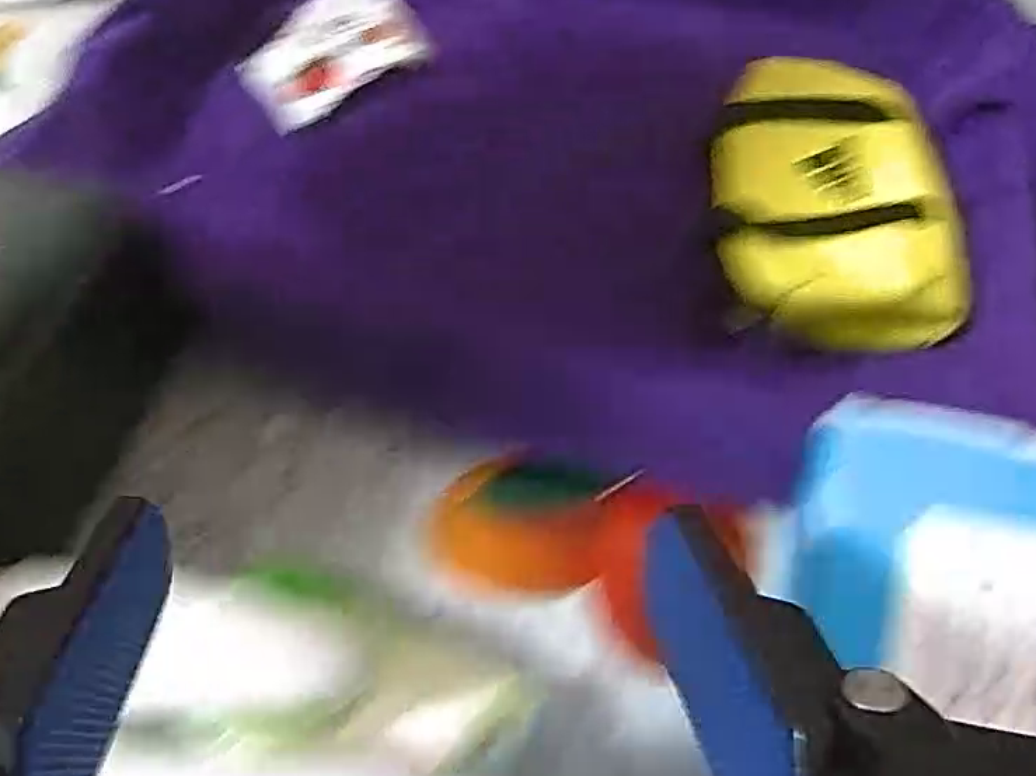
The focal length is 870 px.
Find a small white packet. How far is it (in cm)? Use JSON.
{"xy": [352, 31], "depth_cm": 34.0}
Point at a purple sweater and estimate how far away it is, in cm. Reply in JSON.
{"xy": [484, 245], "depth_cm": 26.9}
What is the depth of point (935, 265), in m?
0.196
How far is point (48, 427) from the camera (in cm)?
21.3
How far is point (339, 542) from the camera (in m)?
0.224
